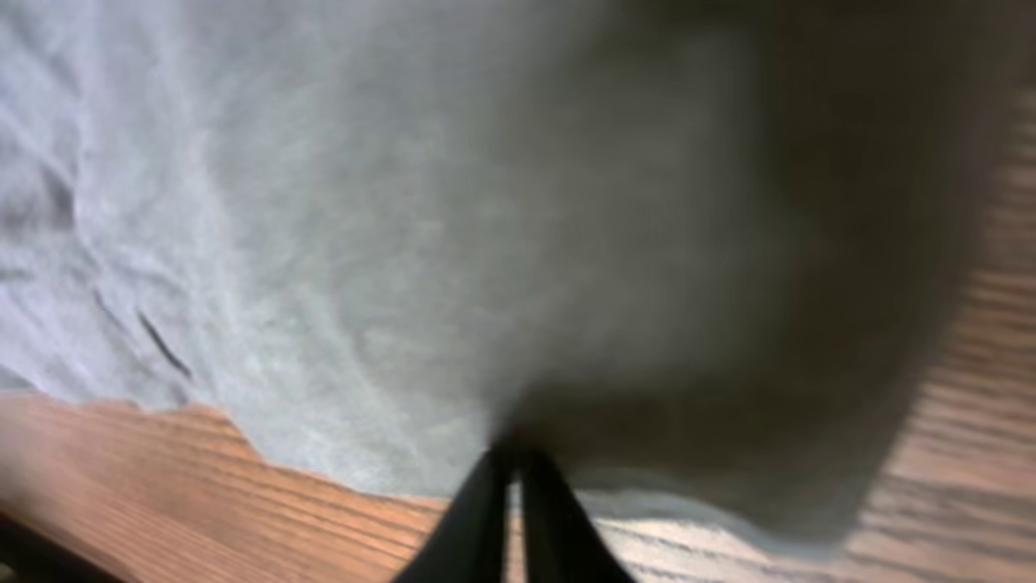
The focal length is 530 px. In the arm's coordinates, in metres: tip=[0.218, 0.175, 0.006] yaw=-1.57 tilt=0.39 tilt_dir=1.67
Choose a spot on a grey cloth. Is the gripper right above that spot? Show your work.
Grey cloth: at (411, 225)
Spot straight below the gripper: (537, 436)
Offset right in the picture ≈ -0.024 m
Offset up in the picture ≈ 0.041 m
Picture right, in the arm's axes = (cos(yaw), sin(yaw)) = (cos(-1.57), sin(-1.57)) = (0.001, -1.000)
Picture up, in the arm's axes = (-sin(yaw), cos(yaw)) = (1.000, 0.001)
Move = offset right × picture right + offset up × picture up = -0.024 × (0.001, -1.000) + 0.041 × (1.000, 0.001) = (0.041, 0.024) m
Goal = tip + move = (0.218, 0.175) + (0.041, 0.024) = (0.259, 0.199) m
Distance to move = √(0.041² + 0.024²) = 0.048 m
Lined up (within 0.02 m)? 0.048 ≥ 0.02, so no
